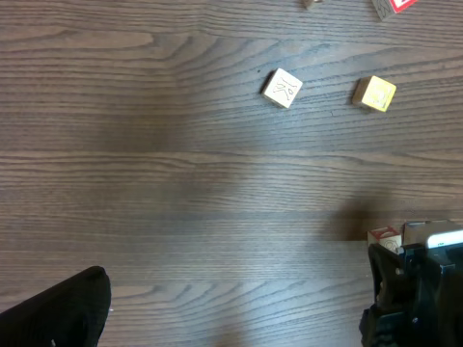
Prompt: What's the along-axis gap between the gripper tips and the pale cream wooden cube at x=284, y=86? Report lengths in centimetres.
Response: ~25.1 centimetres.

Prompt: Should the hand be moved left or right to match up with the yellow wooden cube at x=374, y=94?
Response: Right.

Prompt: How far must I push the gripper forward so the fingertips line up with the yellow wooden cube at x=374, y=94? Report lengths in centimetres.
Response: ~26.0 centimetres.

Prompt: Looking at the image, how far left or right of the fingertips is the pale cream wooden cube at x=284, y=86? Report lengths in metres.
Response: Right: 0.015 metres.

